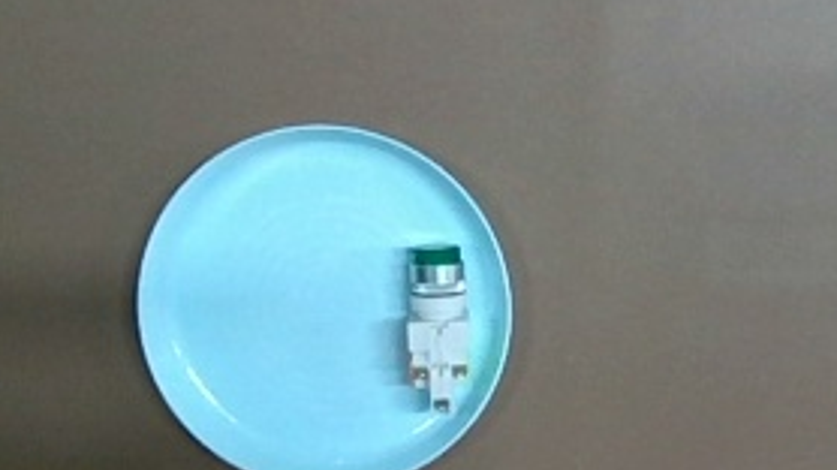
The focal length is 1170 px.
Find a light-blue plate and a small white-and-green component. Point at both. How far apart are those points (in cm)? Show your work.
Light-blue plate: at (242, 366), depth ~ 59.4 cm
Small white-and-green component: at (429, 329), depth ~ 56.4 cm
Offset across the image ~ 10.0 cm
Depth offset = 59.4 - 56.4 = 3.0 cm
Total distance = sqrt(offset across the image**2 + depth offset**2) = sqrt(10.0**2 + 3.0**2) = 10.4 cm
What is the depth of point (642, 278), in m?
0.597
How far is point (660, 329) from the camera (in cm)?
60.1
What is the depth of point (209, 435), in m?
0.590
